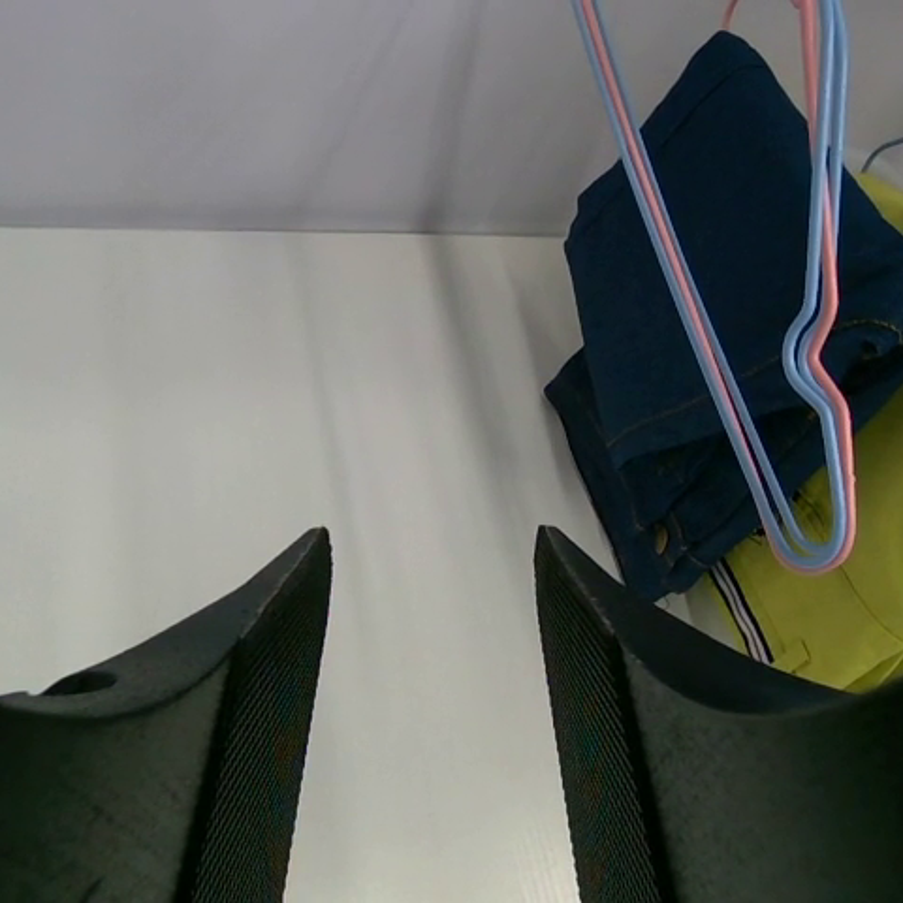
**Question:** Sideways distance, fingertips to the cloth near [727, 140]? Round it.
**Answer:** My estimate is 17 cm right.

